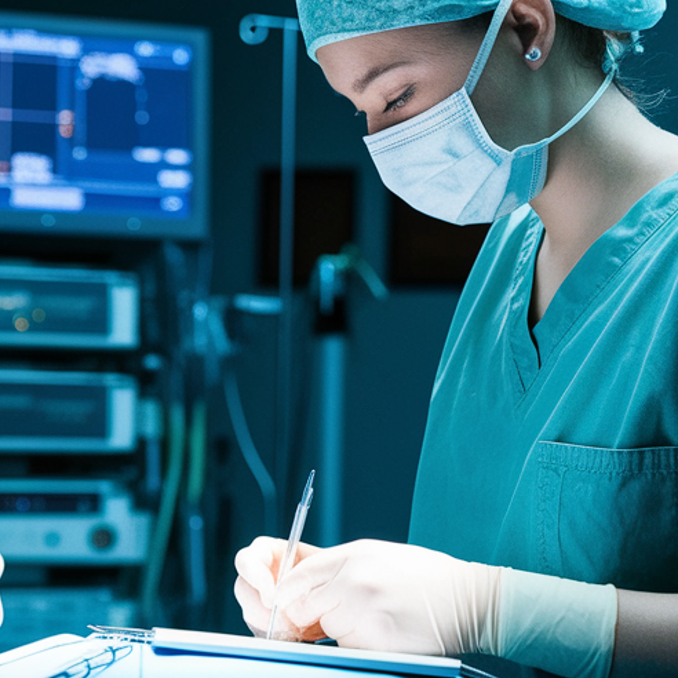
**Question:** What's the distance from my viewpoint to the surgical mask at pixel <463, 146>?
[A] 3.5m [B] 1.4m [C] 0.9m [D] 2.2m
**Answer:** B

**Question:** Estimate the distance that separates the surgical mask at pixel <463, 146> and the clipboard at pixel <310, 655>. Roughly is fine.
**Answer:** 0.4m

